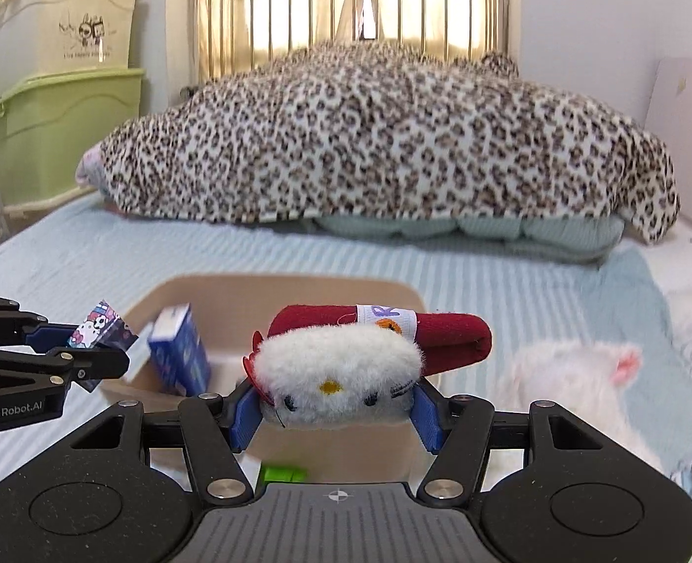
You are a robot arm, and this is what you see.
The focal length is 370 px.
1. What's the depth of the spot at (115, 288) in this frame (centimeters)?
57.1
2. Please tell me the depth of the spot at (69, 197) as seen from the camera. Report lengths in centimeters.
100.7
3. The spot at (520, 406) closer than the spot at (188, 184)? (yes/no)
yes
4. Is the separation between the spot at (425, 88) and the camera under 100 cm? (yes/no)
yes
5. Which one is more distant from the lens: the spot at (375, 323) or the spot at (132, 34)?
spot at (132, 34)
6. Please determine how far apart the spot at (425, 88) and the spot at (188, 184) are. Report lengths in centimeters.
57.8
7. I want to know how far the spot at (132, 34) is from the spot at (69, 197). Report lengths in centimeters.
85.2
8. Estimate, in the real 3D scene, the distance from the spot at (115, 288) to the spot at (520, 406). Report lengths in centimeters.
64.2
